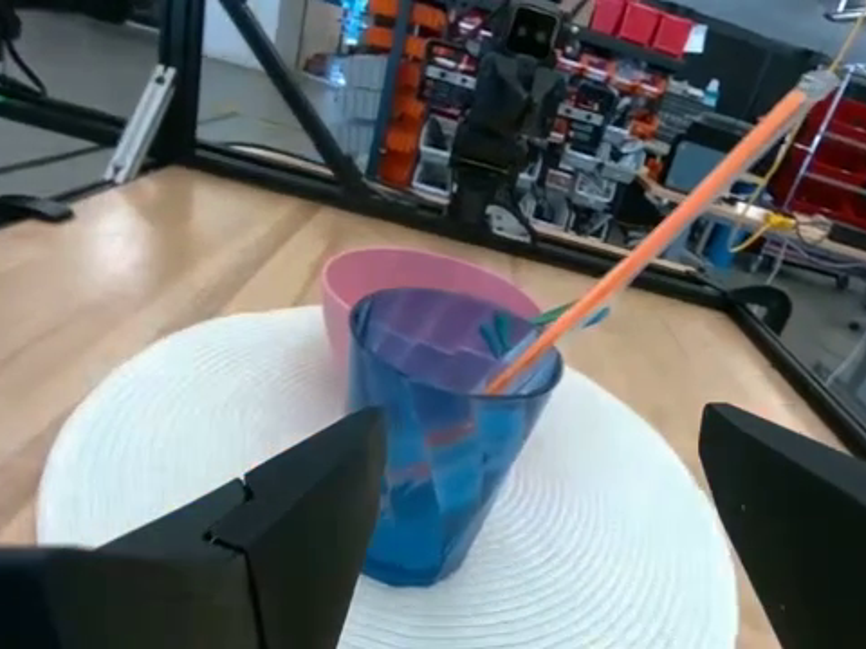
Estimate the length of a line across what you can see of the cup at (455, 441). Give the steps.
Real size ≈ 12.8 cm
Opposite edges: (455, 294), (455, 568)
Size in the image = 568 - 294 = 274 px
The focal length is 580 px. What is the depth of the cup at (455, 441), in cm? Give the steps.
Distance from the camera = focal length × real size / size in the image = 580 × 12.8 / 274 = 27.1 cm
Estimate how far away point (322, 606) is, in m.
0.076
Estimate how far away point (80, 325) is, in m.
0.368
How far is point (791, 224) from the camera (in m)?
2.278
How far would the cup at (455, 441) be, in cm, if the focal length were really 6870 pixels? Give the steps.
Distance from the camera = focal length × real size / size in the image = 6870 × 12.8 / 274 = 320.9 cm
